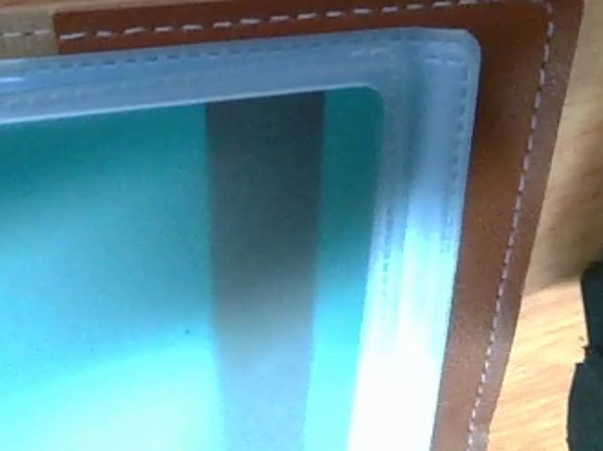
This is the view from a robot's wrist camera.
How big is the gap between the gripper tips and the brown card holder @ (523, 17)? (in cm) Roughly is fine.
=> 6 cm
